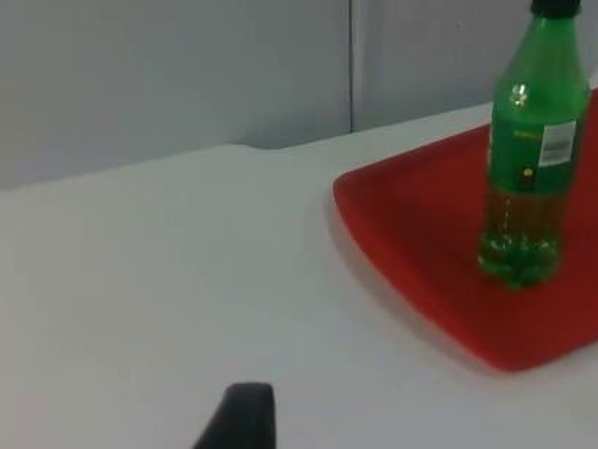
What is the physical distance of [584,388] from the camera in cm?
60.3

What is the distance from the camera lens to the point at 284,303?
67.6 centimetres

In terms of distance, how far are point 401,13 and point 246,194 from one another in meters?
0.22

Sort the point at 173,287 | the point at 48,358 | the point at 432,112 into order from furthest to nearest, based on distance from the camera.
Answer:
the point at 432,112
the point at 173,287
the point at 48,358

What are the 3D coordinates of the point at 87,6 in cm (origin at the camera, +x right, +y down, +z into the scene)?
(-17.1, -17.6, 71.5)

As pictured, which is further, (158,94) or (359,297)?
(158,94)

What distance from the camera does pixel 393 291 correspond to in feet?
2.23

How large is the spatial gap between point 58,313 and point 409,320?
0.26 metres

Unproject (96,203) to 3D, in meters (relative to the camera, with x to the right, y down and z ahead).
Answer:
(-0.179, -0.019, 0.784)

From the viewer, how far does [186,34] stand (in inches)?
29.91

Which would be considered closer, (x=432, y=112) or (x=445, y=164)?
(x=445, y=164)

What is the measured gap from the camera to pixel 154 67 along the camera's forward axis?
0.77 metres

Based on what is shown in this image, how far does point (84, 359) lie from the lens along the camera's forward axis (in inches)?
25.21

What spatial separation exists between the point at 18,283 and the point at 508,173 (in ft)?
1.27

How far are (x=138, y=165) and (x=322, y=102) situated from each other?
185 millimetres

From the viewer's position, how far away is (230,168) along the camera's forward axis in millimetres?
817

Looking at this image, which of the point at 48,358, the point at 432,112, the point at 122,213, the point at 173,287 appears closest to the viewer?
the point at 48,358

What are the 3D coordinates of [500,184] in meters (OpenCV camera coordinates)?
(0.140, -0.028, 0.619)

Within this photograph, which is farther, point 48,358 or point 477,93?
point 477,93

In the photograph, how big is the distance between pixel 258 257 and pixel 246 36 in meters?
0.20

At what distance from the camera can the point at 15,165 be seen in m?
0.79

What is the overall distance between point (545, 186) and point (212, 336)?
0.850 feet

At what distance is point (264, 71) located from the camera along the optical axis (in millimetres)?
808
